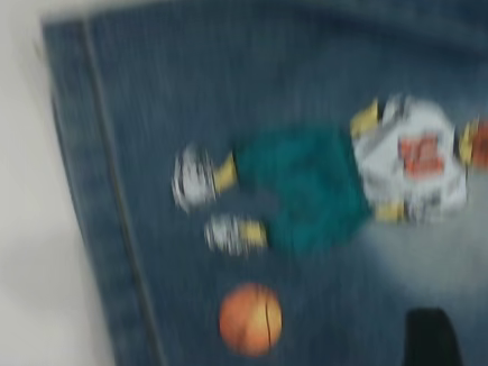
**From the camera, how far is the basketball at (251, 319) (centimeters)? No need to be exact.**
approx. 26 centimeters

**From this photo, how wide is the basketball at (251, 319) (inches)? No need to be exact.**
approx. 1 inch

